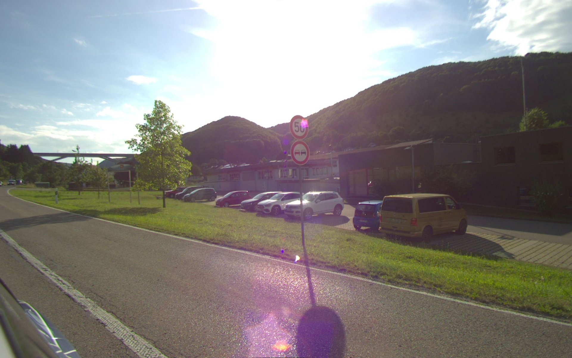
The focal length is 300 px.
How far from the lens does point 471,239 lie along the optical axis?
12781 mm

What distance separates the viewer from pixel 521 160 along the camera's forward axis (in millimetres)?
20160

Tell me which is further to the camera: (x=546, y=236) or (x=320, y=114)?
(x=546, y=236)

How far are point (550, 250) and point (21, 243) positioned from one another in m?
16.4

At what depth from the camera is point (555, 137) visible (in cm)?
1862

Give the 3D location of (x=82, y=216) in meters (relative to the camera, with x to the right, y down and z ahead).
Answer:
(-8.90, 1.66, 13.33)

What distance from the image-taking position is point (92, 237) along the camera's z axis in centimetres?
813

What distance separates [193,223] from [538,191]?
20.2 meters

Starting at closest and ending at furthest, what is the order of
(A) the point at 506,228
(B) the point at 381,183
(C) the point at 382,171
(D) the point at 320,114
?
1. (D) the point at 320,114
2. (A) the point at 506,228
3. (B) the point at 381,183
4. (C) the point at 382,171

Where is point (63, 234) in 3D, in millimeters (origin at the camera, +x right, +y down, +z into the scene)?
(-6193, 1558, 8435)

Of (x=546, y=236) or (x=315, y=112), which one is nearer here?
(x=315, y=112)

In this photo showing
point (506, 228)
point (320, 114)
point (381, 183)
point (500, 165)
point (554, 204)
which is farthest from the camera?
point (381, 183)

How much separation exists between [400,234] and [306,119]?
741 cm

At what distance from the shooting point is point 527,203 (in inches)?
793

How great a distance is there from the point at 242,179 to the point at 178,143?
34.8 metres

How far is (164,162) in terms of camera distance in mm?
23433

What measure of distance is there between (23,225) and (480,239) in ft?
58.1

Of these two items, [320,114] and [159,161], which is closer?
[320,114]

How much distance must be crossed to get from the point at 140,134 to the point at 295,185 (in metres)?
27.8

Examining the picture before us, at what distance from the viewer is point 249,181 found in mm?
56312

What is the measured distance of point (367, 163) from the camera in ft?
101

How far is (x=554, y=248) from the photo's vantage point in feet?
35.9

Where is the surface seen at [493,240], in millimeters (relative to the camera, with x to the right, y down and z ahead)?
(8983, 2577, 12581)
